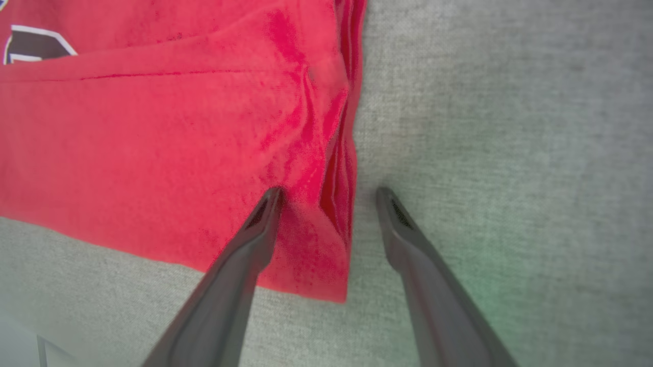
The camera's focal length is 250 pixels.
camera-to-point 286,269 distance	10.9 cm
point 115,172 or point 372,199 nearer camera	point 372,199
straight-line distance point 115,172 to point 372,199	12.9 cm
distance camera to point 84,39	11.6 cm
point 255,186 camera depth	10.6 cm
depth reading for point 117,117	11.9 cm
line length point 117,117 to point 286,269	11.0 cm
